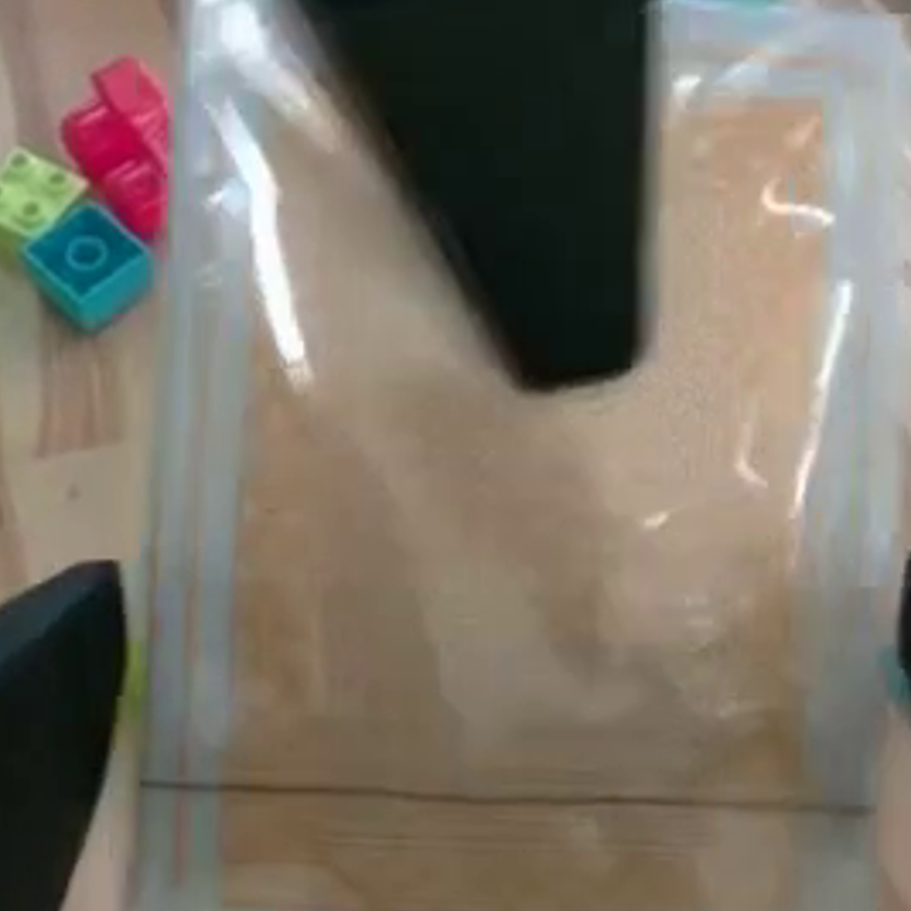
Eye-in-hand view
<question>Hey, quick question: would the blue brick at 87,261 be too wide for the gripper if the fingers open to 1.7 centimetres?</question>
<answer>Yes</answer>
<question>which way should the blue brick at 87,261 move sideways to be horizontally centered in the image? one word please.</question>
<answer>Right</answer>
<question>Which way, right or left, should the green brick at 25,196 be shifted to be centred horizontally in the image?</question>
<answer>Right</answer>
